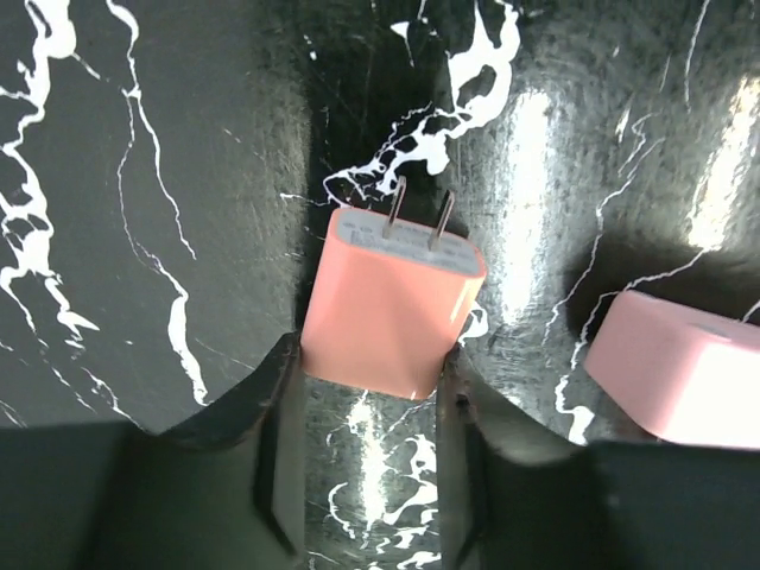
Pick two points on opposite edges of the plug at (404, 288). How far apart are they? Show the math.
Actual size ≈ 4.0 cm
Edges: (318, 267), (470, 305)
Size in pixels = √((470 - 318)² + (305 - 267)²) = 157 px
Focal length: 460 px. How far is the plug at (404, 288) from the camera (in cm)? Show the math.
Distance from the camera = focal length · actual size / size in pixels = 460 · 4.0 / 157 = 11.7 cm
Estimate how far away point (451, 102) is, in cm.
11.7
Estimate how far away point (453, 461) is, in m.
0.118
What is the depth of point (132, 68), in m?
0.117
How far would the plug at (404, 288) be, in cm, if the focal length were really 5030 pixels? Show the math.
Distance from the camera = focal length · actual size / size in pixels = 5030 · 4.0 / 157 = 128.2 cm
